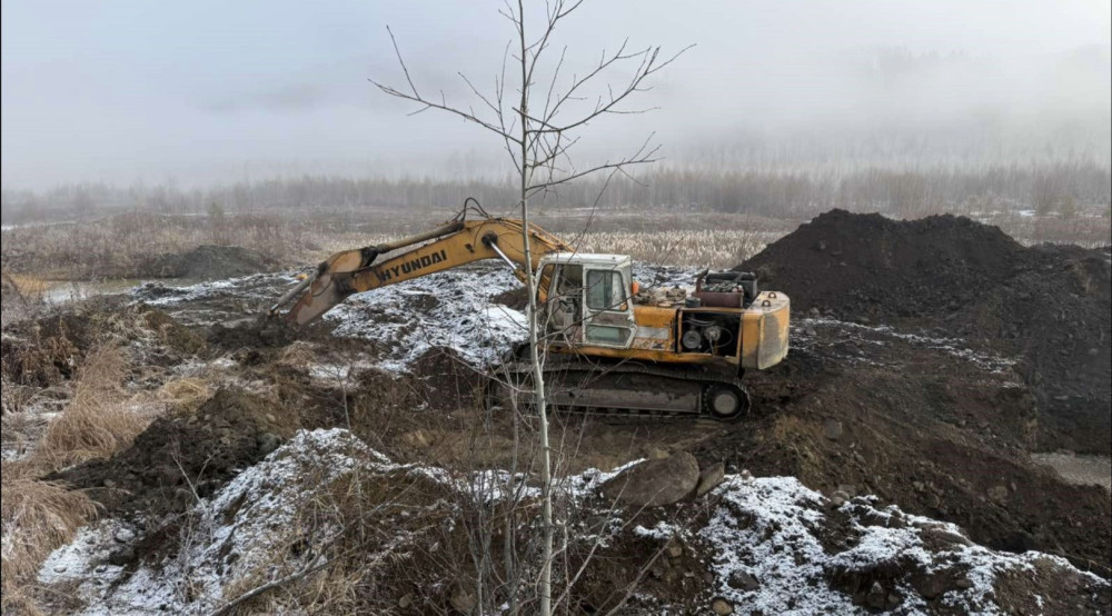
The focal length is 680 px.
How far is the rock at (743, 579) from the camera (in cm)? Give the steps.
Opposite edges: (728, 576), (759, 583)
Actual size ≈ 23.7 cm
Size in pixels = √((759 − 728)² + (583 − 576)²) = 32 px
Distance from the camera = focal length × actual size / size in pixels = 680 × 23.7 / 32 = 503.6 cm
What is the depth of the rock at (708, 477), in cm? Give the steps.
Opposite edges: (695, 489), (725, 470)
Actual size ≈ 30.8 cm
Size in pixels = √((725 − 695)² + (489 − 470)²) = 36 px
Distance from the camera = focal length × actual size / size in pixels = 680 × 30.8 / 36 = 581.8 cm
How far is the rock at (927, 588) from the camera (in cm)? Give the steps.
Opposite edges: (912, 585), (946, 585)
Actual size ≈ 23.3 cm
Size in pixels = 946 − 912 = 34 px
Distance from the camera = focal length × actual size / size in pixels = 680 × 23.3 / 34 = 466.0 cm
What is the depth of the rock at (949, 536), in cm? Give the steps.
Opposite edges: (922, 528), (971, 544)
Actual size ≈ 40.0 cm
Size in pixels = √((971 − 922)² + (544 − 528)²) = 52 px
Distance from the camera = focal length × actual size / size in pixels = 680 × 40.0 / 52 = 523.1 cm
